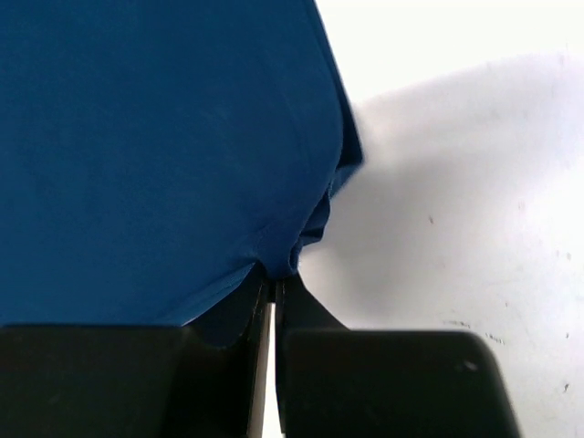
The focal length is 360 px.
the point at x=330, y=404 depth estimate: 3 cm
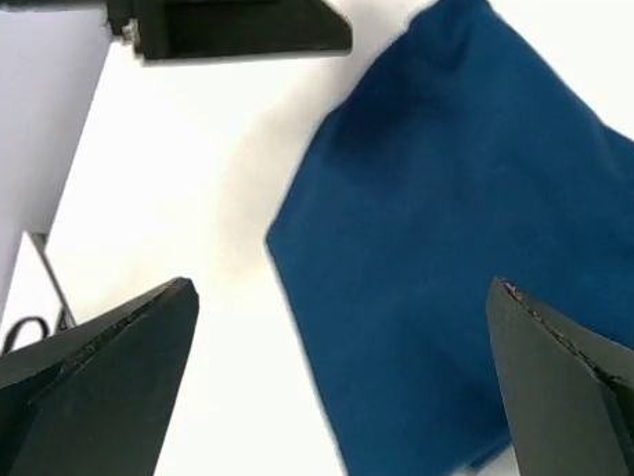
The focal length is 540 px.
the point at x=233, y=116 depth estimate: 49 cm
